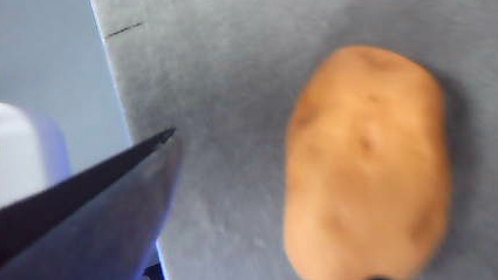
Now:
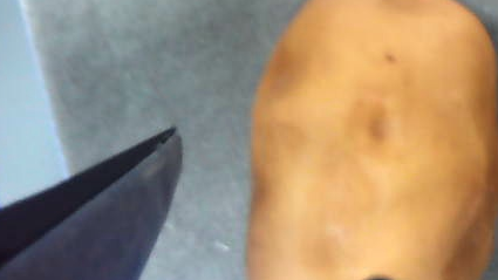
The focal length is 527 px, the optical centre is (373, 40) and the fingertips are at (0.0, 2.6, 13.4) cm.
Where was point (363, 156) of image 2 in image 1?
[358, 161]
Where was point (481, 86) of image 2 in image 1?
[431, 116]
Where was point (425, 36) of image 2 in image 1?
[396, 85]
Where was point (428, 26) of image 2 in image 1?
[397, 79]
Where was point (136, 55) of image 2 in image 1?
[196, 106]
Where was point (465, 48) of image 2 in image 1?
[420, 92]
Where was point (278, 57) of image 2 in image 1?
[302, 101]
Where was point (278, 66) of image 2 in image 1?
[302, 106]
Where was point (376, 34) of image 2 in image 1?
[364, 84]
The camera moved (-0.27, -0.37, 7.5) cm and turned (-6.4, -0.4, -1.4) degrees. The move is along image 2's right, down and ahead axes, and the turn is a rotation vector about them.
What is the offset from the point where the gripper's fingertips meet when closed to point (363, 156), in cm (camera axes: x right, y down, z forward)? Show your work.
Same point in image 1: (358, 161)
Lens distortion: small
Without the rotation = (358, 161) rotated by (6.4, 0.4, 1.4) degrees = (360, 100)
Disparity in y = 100 − 156 = -56 px
Pixels from centre = 100 − 40 = 60 px
Depth = (focal length × move down − pixels from centre × move ahead) / disparity = (527 × (-0.37) − 60 × 7.5) / (-56) = (-194.99 − 450) / (-56) = -644.99 / (-56) = 11.5 cm
Right of the camera = (x − centre x) × depth / focal length = (363 − 373) × 11.5 / 527 = -0.2 cm
Down from the camera = (y − centre y) × depth / focal length = (156 − 40) × 11.5 / 527 = 2.5 cm
Offset = (right, down, depth) − fingertips = (-0.2, 2.5, 11.5) − (0.0, 2.6, 13.4) = (-0.2, -0.1, -1.9) cm
If I closed now, would that point be between the fingertips? yes
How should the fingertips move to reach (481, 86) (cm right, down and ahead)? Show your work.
Same point in image 1: (431, 116)
Lens distortion: small
Without the rotation = (431, 116) rotated by (6.4, 0.4, 1.4) degrees = (433, 58)
Disparity in x = 433 − 481 = -48 px
Pixels from centre = 433 − 373 = 60 px
Depth = (focal length × move right − pixels from centre × move ahead) / disparity = (527 × (-0.27) − 60 × 7.5) / (-48) = (-142.29 − 450) / (-48) = -592.29 / (-48) = 12.3 cm
Right of the camera = (x − centre x) × depth / focal length = (481 − 373) × 12.3 / 527 = 2.5 cm
Down from the camera = (y − centre y) × depth / focal length = (86 − 40) × 12.3 / 527 = 1.1 cm
Offset = (right, down, depth) − fingertips = (2.5, 1.1, 12.3) − (0.0, 2.6, 13.4) = (2.5, -1.5, -1.1) cm
If I closed now, would that point be between the fingertips? no
